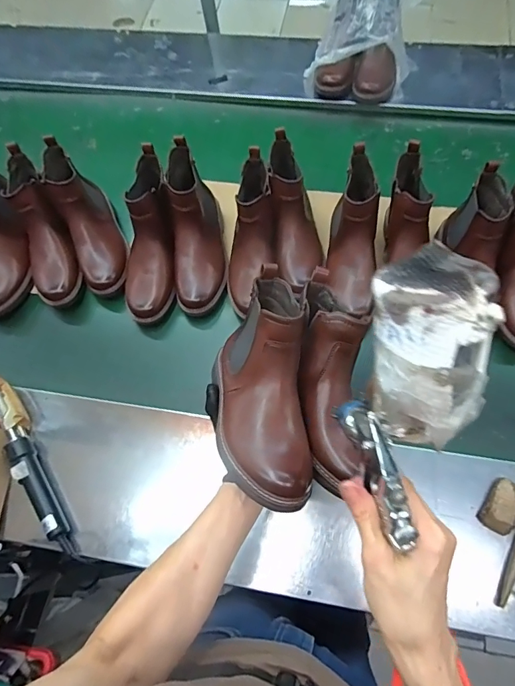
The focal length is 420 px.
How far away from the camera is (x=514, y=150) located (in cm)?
90.7

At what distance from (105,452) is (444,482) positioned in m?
0.528

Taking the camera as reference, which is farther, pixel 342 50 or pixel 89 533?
pixel 342 50

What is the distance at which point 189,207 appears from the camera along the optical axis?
0.757m

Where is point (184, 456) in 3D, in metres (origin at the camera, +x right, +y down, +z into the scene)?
(-0.115, 0.181, 0.662)

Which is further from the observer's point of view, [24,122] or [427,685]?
[24,122]

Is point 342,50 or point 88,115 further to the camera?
point 88,115

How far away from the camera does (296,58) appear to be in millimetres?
1066

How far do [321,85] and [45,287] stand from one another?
75.1 cm

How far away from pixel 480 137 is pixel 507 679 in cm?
143.3

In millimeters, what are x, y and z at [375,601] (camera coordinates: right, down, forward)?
(80, 175, 271)

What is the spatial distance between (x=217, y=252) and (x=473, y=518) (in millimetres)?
613

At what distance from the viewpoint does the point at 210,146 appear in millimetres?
1028

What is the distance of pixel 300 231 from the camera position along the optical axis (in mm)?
767

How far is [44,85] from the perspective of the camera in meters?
1.150

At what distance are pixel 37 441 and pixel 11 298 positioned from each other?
31.8cm

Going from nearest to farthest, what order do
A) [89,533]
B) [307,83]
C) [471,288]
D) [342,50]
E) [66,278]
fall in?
[471,288] < [89,533] < [66,278] < [342,50] < [307,83]

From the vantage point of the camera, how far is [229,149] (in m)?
1.027

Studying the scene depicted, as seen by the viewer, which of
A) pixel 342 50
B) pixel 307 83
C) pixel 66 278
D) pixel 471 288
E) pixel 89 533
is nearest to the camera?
pixel 471 288

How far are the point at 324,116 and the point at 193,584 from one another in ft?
3.220

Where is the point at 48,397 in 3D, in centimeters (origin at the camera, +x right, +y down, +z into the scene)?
(-35.9, 9.6, 73.8)

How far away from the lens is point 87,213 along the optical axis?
2.608 ft

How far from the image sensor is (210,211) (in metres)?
0.824
